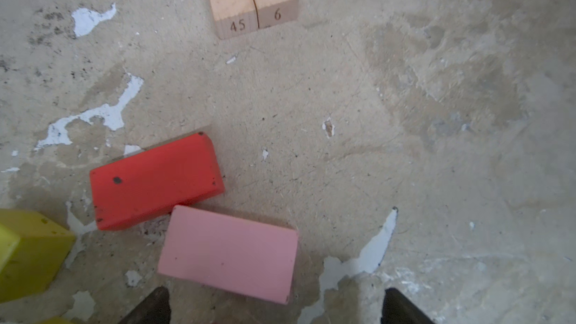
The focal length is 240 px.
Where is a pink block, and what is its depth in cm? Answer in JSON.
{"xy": [233, 254], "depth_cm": 10.7}
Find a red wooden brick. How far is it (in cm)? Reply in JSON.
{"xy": [170, 175], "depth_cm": 11.6}
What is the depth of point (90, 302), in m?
0.119
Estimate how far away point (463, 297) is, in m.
0.112
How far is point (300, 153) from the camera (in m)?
0.130
